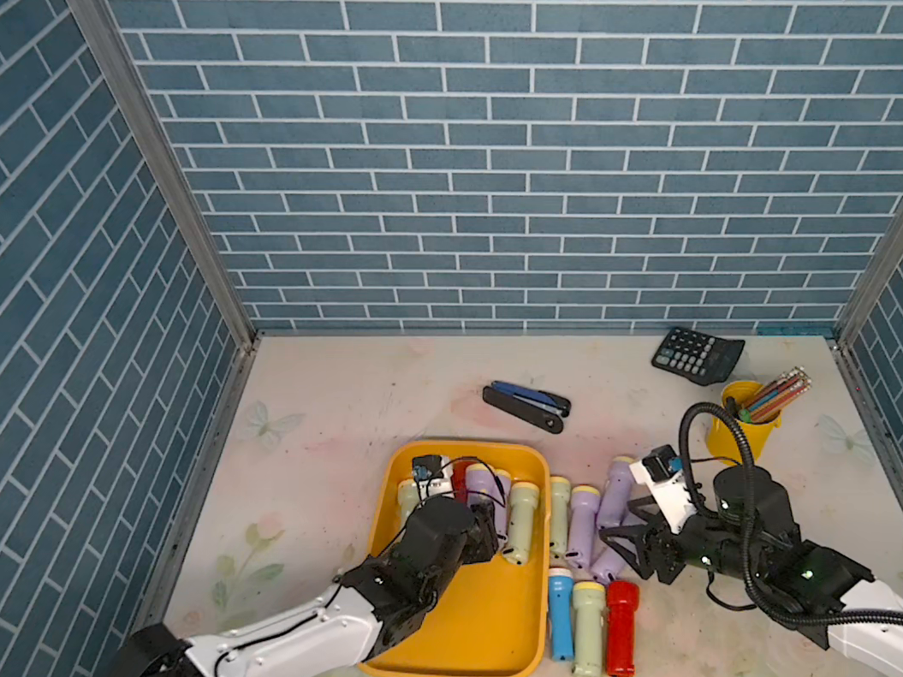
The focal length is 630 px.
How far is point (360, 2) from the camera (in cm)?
83.1
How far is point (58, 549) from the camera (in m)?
0.77
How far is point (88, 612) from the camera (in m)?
0.82
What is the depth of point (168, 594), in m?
0.92
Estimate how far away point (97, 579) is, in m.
0.84
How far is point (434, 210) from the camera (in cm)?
107.5
